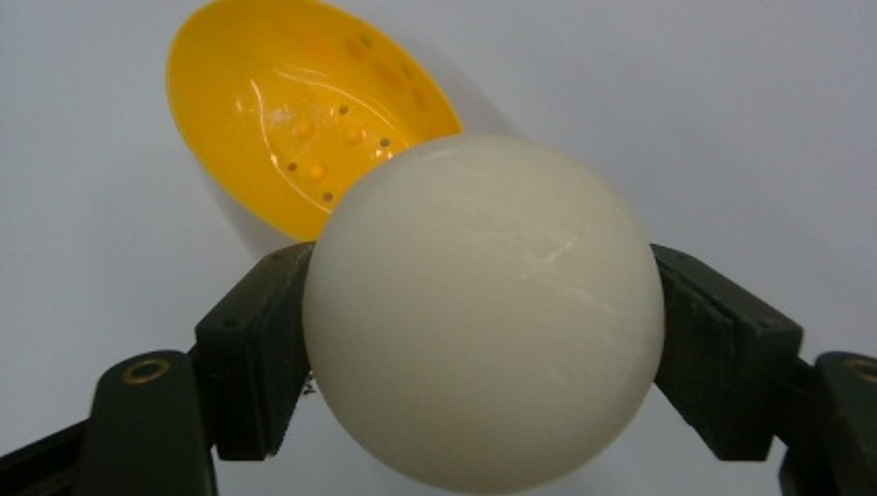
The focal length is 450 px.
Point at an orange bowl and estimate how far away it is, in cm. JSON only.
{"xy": [300, 108], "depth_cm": 18.4}
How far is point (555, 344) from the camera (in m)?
0.07
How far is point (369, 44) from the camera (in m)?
0.17
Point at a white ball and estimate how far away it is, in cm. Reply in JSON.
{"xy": [480, 311], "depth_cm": 7.5}
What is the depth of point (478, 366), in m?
0.07
